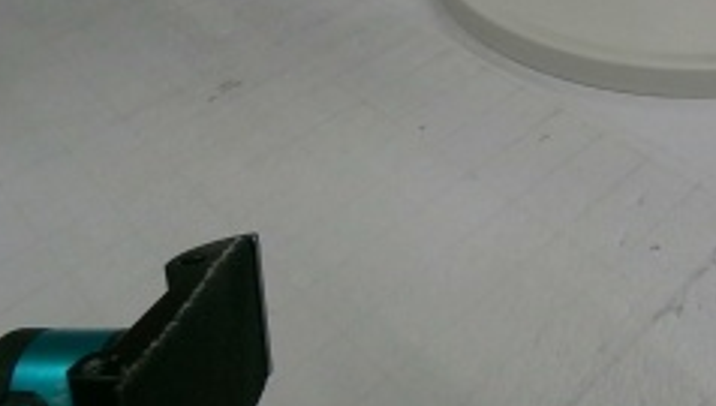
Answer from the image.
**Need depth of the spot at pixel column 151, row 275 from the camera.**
0.209 m.

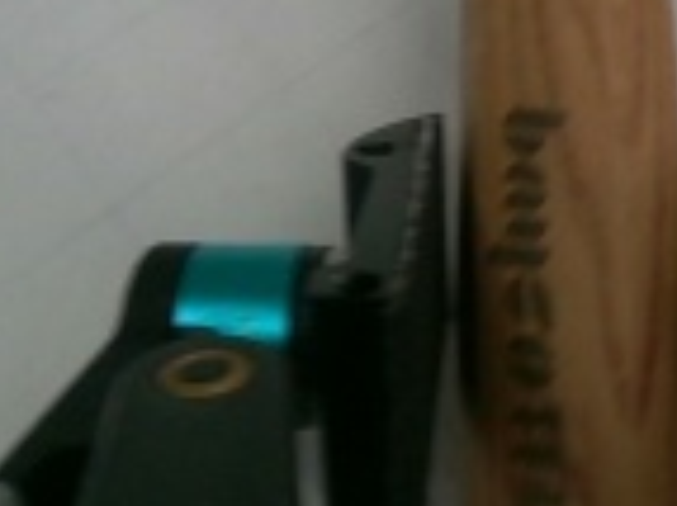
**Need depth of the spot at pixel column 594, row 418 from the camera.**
0.079 m.

